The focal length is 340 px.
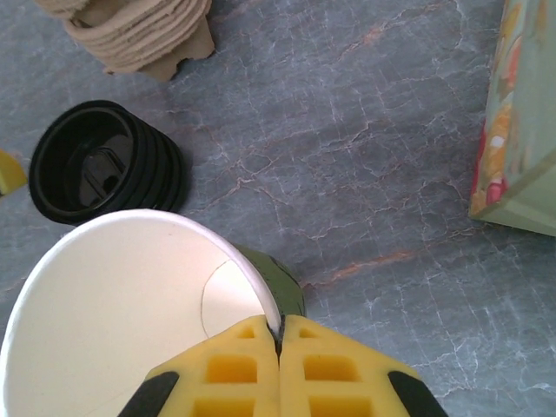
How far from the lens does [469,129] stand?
0.224m

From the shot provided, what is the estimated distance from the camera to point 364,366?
6.5cm

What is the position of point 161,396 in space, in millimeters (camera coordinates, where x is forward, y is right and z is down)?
(56, -20, 32)

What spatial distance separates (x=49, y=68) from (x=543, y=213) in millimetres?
464

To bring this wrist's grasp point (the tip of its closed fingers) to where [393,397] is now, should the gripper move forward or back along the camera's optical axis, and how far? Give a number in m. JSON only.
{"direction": "back", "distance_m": 0.038}

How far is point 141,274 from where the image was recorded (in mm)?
131

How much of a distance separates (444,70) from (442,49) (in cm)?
1.7

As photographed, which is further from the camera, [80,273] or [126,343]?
[126,343]

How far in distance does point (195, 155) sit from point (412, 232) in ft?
0.595

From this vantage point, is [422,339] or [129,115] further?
[129,115]

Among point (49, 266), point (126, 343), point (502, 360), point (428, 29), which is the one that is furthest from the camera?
point (428, 29)

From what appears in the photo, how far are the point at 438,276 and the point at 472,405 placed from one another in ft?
0.240

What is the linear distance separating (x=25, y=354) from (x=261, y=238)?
0.165 meters

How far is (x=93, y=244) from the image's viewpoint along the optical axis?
107 millimetres

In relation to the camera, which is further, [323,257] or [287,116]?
[287,116]

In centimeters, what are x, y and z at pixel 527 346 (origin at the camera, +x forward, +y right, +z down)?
(19.0, 13.9, 7.9)

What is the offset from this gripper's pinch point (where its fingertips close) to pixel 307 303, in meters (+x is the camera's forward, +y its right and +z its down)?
(0.139, 0.018, 0.032)

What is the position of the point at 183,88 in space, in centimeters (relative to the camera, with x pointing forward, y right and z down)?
(30.7, -8.9, -10.7)

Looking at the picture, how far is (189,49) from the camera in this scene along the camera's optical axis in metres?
0.279

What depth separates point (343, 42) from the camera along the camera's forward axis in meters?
0.266

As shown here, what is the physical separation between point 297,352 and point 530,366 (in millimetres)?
189

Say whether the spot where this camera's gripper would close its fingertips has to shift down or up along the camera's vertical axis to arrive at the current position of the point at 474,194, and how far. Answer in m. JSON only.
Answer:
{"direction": "up", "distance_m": 0.042}

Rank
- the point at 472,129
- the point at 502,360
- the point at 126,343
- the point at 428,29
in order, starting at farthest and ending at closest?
the point at 428,29 → the point at 472,129 → the point at 502,360 → the point at 126,343

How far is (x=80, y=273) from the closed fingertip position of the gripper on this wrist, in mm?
71

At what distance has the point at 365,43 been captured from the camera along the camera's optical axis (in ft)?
0.853

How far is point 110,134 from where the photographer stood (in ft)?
0.844

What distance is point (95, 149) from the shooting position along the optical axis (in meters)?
0.262
